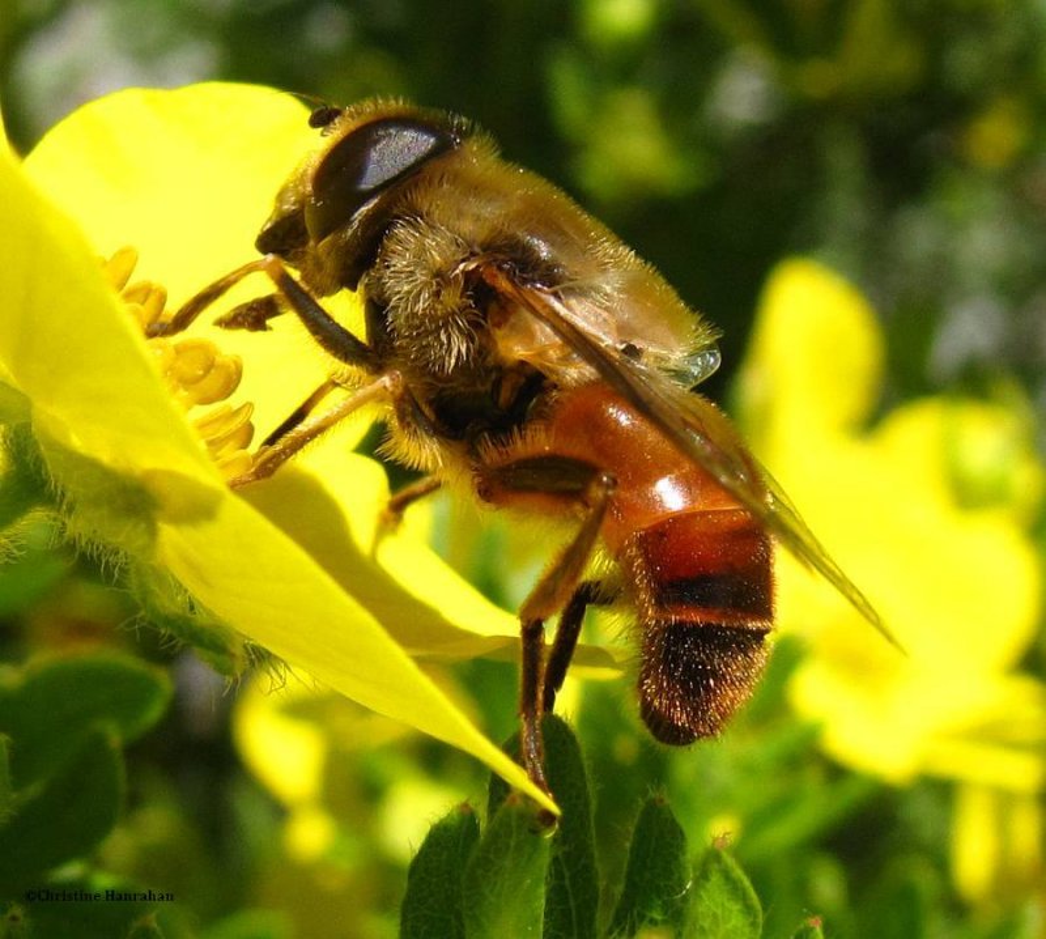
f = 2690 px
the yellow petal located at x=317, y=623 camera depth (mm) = 44
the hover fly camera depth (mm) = 56
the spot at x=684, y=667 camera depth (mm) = 54
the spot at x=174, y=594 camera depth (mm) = 51
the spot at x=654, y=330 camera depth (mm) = 55
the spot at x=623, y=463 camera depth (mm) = 55
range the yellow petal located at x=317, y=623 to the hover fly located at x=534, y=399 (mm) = 13
